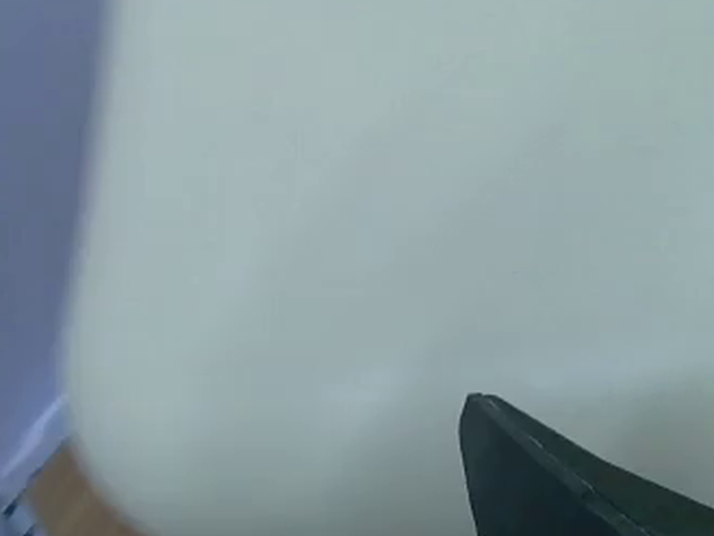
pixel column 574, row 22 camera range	0.225 m
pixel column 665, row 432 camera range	0.189 m
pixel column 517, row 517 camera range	0.121 m
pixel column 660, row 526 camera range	0.090 m
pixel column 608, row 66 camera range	0.218 m
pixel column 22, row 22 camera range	0.430 m
